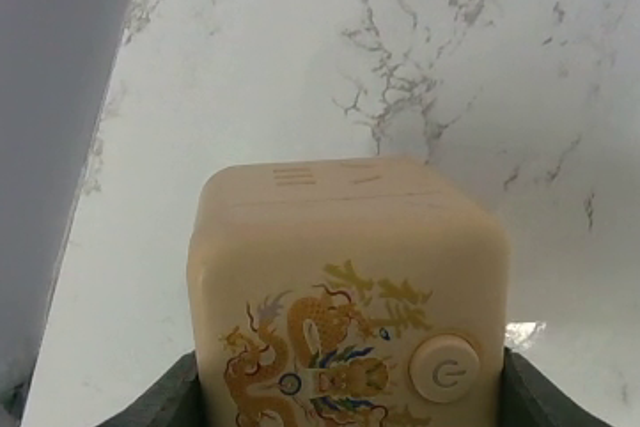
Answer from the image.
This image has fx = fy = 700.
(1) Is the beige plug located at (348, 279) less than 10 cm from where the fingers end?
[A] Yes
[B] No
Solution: [A]
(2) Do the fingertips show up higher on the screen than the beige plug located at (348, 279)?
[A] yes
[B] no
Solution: [B]
